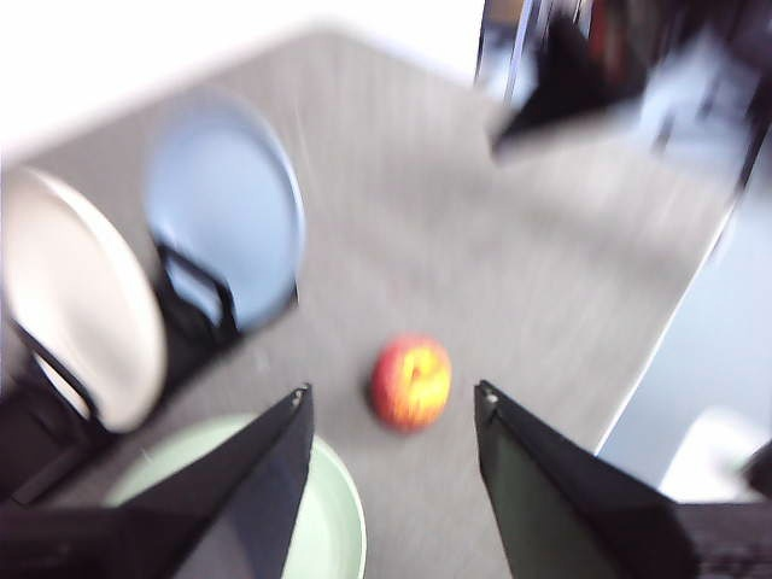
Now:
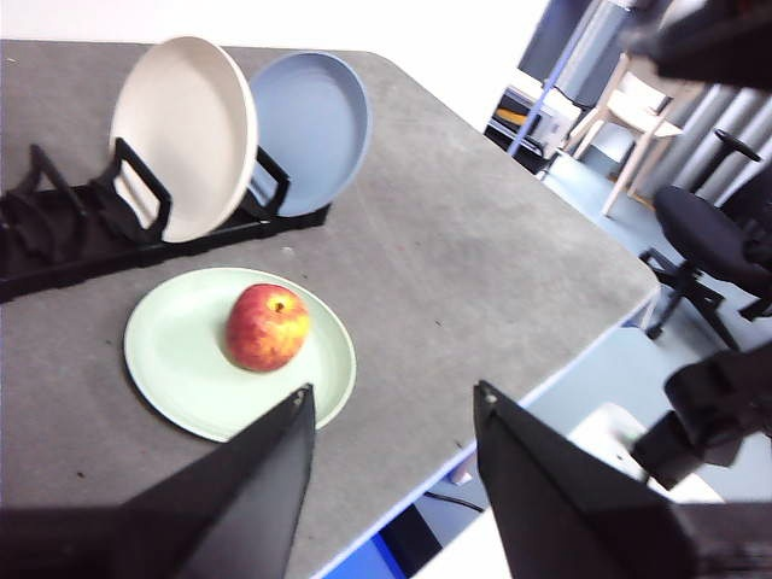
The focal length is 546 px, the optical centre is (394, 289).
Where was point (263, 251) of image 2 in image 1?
[233, 379]
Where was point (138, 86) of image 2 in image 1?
[15, 254]
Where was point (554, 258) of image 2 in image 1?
[588, 226]
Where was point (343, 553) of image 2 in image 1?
out of view
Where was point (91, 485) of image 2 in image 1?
out of view
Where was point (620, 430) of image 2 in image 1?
[727, 457]
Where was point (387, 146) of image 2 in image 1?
[355, 154]
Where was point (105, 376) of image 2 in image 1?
out of view
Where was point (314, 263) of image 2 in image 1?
[297, 366]
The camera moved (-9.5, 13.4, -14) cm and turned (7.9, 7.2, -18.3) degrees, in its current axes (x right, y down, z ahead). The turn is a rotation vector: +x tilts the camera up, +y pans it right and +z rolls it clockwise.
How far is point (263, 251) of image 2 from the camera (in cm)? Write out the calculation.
Same point in image 1: (233, 379)
Lens distortion: small
With the camera's turn undone = (233, 379) rotated by (-7.9, -7.2, 18.3) degrees = (116, 392)
Shift in x = 116 - 263 = -147 px
Pixels from centre = 116 - 394 = -278 px
Depth = (focal length * move right - pixels from centre * move ahead) / shift = (546 * (-9.5) - (-278) * (-14)) / (-147) = (-5187 - 3892) / (-147) = -9079 / (-147) = 61.8 cm
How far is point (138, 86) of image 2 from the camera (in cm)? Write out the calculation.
Same point in image 1: (15, 254)
Lens distortion: small
With the camera's turn undone = (15, 254) rotated by (-7.9, -7.2, 18.3) degrees = (-67, 190)
Shift in x = -67 - 138 = -205 px
Pixels from centre = -67 - 394 = -461 px
Depth = (focal length * move right - pixels from centre * move ahead) / shift = (546 * (-9.5) - (-461) * (-14)) / (-205) = (-5187 - 6454) / (-205) = -11641 / (-205) = 56.8 cm
